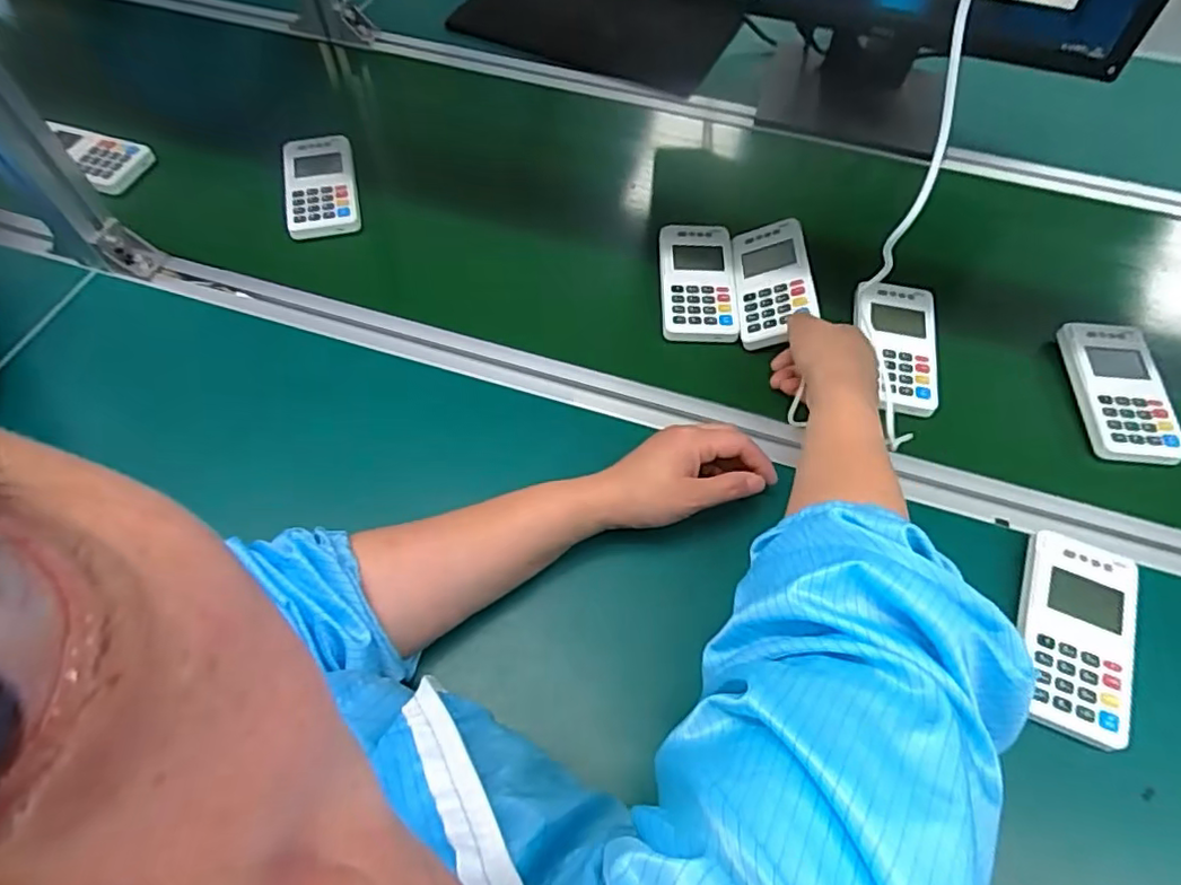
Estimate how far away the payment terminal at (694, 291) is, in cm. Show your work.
Endpoints: (697, 225), (702, 343)
True span ≈ 11.3 cm
Apparent span = √((702 - 697)² + (343 - 225)²) = 118 px
Focal length ≈ 660 px
Depth = focal length · true span / apparent span = 660 · 11.3 / 118 = 63.2 cm
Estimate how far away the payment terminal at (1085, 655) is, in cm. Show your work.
Endpoints: (1085, 543), (1073, 738)
True span ≈ 13.9 cm
Apparent span = √((1085 - 1073)² + (738 - 543)²) = 195 px
Depth = focal length · true span / apparent span = 660 · 13.9 / 195 = 47.0 cm
